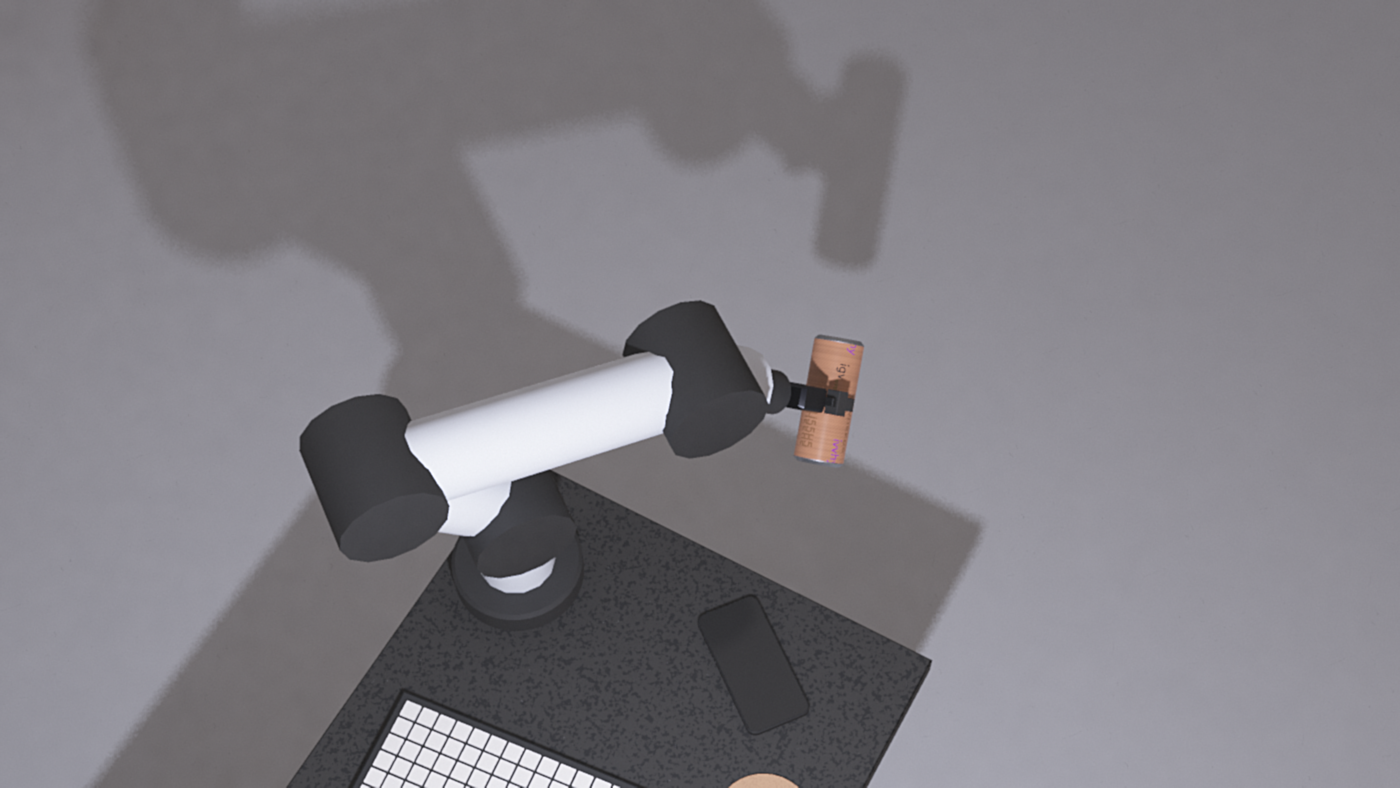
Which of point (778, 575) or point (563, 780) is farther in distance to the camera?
point (778, 575)

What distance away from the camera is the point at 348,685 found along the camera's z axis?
8.529 ft

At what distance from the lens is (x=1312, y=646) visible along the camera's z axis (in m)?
2.622

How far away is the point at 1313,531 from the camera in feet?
8.906

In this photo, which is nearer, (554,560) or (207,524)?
(554,560)

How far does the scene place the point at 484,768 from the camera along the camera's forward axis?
73.38 inches

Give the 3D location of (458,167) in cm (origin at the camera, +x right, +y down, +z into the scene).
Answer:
(-39.1, -36.7, 306.6)

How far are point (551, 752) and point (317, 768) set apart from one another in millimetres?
234

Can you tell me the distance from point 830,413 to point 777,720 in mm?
314

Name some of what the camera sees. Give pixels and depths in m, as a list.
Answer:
- phone (753, 665): 1.929 m

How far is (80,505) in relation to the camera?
274.8 cm

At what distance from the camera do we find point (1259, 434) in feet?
9.182

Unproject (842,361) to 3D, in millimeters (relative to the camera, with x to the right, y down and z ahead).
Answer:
(147, -34, 1959)

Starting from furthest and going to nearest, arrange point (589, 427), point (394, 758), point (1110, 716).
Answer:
point (1110, 716)
point (394, 758)
point (589, 427)

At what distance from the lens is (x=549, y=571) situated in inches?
76.68

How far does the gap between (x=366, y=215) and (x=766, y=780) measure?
1455 millimetres

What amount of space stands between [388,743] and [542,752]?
153 millimetres

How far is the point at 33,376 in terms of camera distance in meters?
2.863
